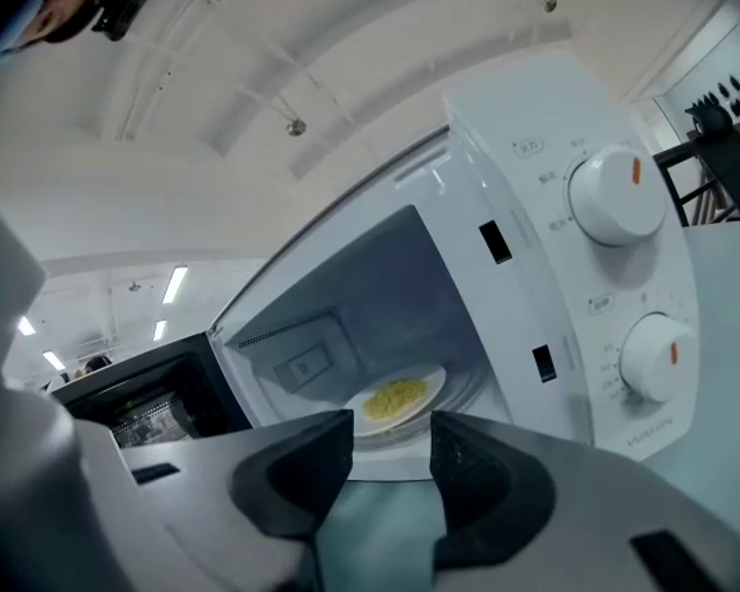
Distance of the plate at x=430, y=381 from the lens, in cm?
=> Around 24.0 cm
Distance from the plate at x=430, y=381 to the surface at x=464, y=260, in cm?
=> Around 18.1 cm
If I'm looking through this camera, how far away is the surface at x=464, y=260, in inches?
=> Around 4.5 in
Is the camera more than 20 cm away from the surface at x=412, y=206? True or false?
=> False
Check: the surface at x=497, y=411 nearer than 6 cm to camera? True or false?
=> False
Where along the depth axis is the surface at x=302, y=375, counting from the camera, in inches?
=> Around 14.2 in
